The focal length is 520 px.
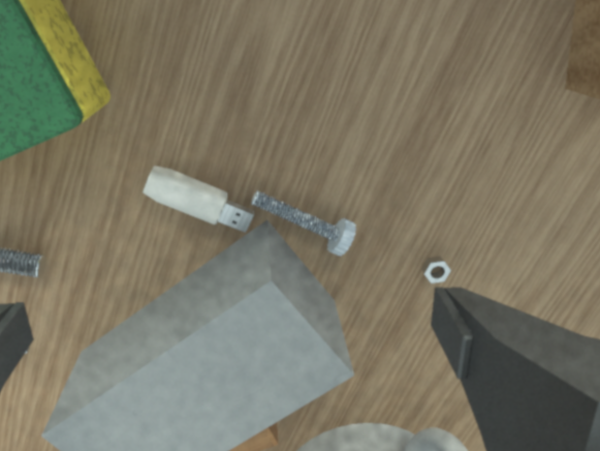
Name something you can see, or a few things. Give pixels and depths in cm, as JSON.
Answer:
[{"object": "bolt", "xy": [335, 233], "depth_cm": 20.6}, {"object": "nut", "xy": [436, 275], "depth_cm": 22.6}, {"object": "plug", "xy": [195, 199], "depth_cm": 19.2}, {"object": "block", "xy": [203, 364], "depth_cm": 17.8}]

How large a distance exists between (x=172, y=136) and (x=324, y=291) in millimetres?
90

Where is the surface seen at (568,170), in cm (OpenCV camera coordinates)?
(10.6, -2.2, 21.4)

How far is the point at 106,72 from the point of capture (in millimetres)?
183

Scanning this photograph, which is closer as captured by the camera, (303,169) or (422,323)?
(303,169)

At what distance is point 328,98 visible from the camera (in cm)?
19.4

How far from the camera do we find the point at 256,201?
199mm

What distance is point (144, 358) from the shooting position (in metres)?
0.182

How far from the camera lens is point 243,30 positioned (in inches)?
7.16

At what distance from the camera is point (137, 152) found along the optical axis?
7.71 inches

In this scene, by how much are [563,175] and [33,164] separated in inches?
8.18

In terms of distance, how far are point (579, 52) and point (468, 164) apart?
0.174 ft

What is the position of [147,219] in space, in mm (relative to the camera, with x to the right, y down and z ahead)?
(-62, -2, 207)

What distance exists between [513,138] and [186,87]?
0.126 meters

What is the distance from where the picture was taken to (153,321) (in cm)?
20.4

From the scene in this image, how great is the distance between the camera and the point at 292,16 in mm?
181

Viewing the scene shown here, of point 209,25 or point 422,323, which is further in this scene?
point 422,323
